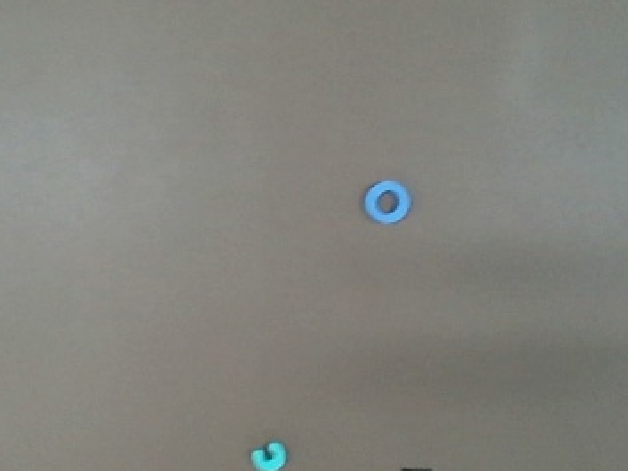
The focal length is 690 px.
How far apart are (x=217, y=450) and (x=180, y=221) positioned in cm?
18.8

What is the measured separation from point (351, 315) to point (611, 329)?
0.204m

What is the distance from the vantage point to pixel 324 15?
1.774 feet

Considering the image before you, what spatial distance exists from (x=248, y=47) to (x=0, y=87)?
200 mm

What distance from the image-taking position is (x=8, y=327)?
53.6 centimetres

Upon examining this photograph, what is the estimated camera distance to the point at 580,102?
55.6 centimetres

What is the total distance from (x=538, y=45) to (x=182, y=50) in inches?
10.85

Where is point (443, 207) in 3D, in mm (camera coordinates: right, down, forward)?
(100, -22, 553)

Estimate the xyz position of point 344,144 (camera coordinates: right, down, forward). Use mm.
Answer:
(22, -71, 546)

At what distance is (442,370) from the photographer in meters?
0.559

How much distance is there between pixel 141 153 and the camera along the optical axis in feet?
1.760

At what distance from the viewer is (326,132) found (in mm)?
545

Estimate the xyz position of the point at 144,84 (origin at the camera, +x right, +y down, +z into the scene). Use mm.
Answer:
(-134, -119, 534)

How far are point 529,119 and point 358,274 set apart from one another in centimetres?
17.8

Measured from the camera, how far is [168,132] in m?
0.537

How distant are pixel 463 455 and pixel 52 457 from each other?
333 millimetres

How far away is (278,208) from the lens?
1.789 feet

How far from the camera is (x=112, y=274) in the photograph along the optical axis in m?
0.539
